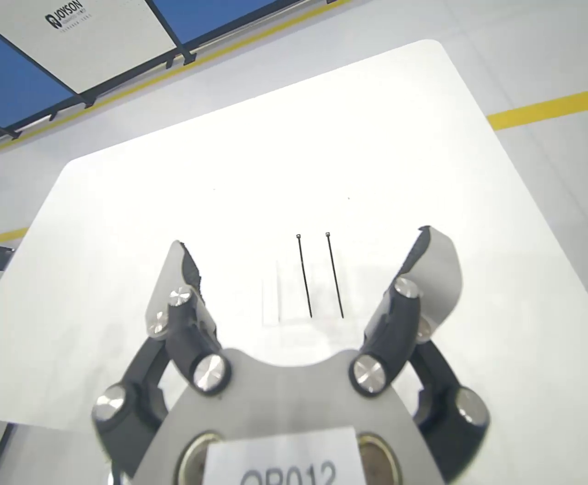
The camera is separated from the surface at x=80, y=57 by 71 inches.
The camera is separated from the surface at x=305, y=82 by 16 inches.
The camera is separated from the surface at x=492, y=469 by 6 inches.
